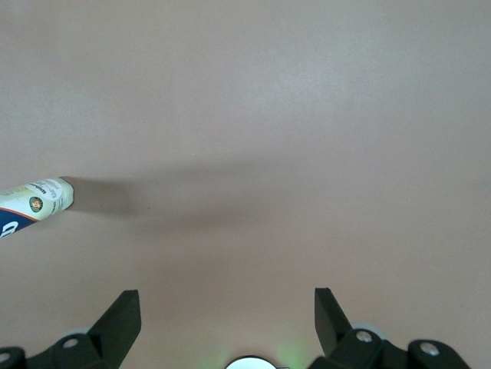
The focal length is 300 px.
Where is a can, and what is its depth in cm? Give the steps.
Pixel: (26, 204)
Edge pixels: (24, 185), (39, 220)
Size in pixels = √((39 - 24)² + (220 - 185)²) = 38 px
Physical size ≈ 6.6 cm
Distance from the camera = focal length · physical size / size in pixels = 300 · 6.6 / 38 = 52.1 cm
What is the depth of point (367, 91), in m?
0.564
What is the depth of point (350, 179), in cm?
60.2
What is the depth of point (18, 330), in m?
0.709
